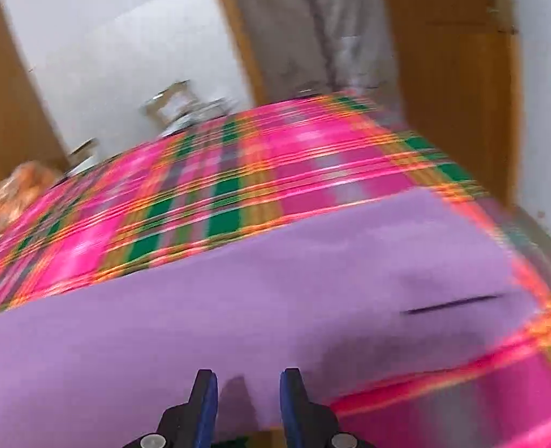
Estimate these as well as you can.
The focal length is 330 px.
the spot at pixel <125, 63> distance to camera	1.3 m
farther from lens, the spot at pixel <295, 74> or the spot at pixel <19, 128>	the spot at pixel <295, 74>
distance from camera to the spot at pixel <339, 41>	1.6 m
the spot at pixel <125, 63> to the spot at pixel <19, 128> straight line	0.6 m
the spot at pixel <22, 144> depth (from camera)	1.1 m
